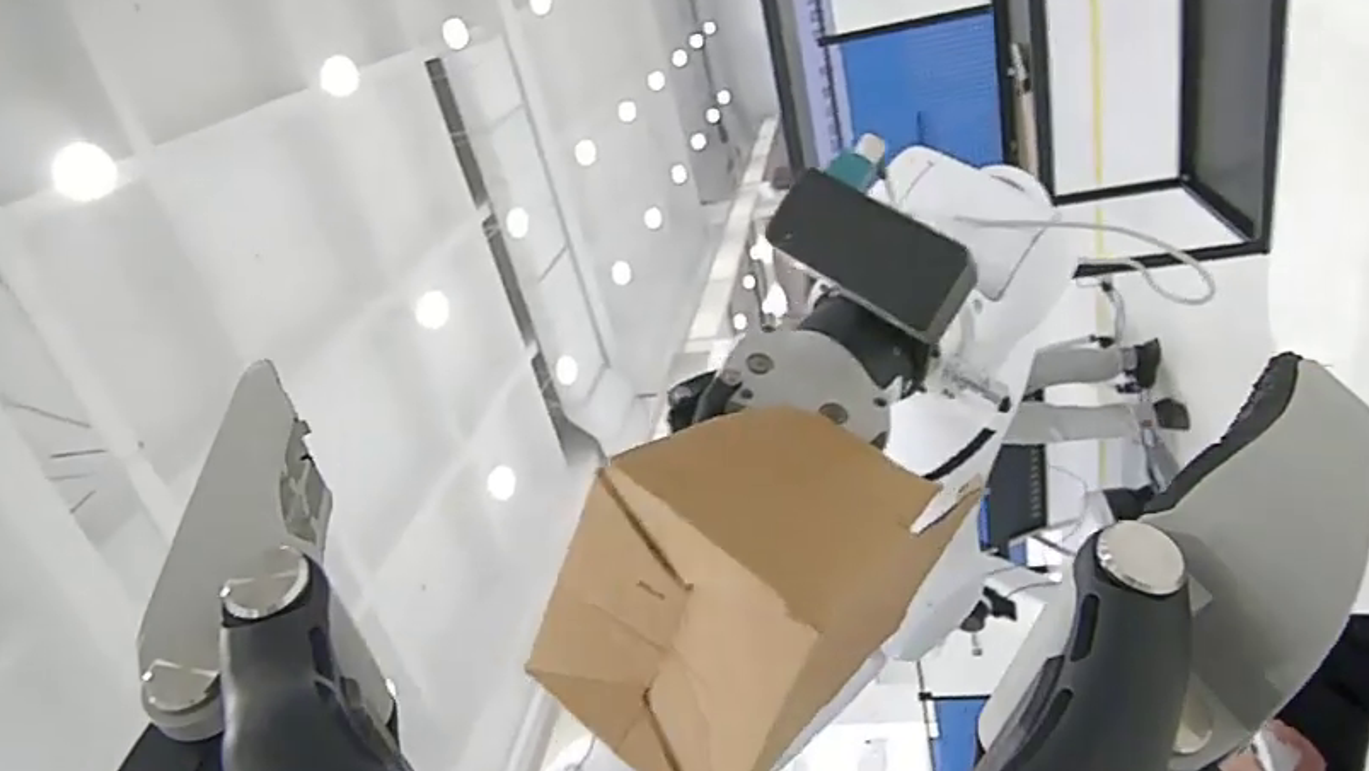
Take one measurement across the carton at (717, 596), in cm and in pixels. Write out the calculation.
Actual size ≈ 12.8 cm
Endpoints: (597, 735), (857, 435)
Size in the image = √((857 - 597)² + (735 - 435)²) = 397 px
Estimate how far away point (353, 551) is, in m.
3.793
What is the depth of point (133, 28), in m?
3.217
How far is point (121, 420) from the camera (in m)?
2.967
